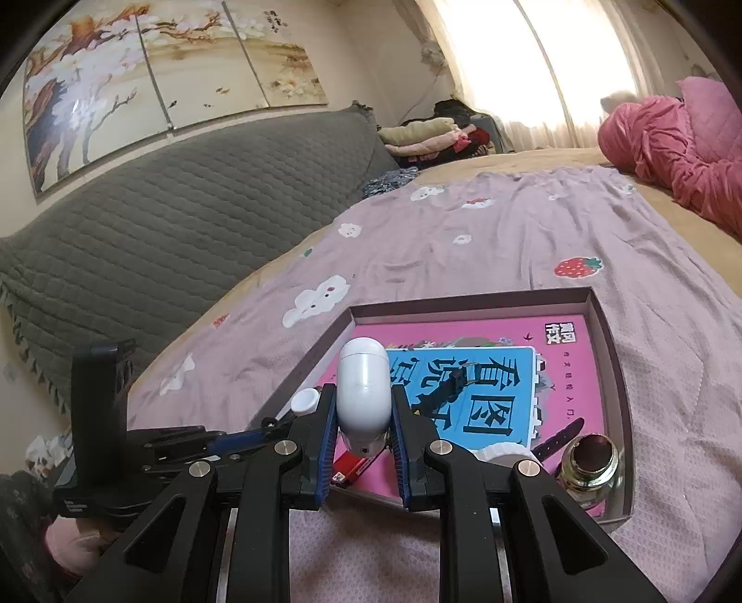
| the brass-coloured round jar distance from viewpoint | 10.2 cm |
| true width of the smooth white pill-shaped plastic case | 2.0 cm |
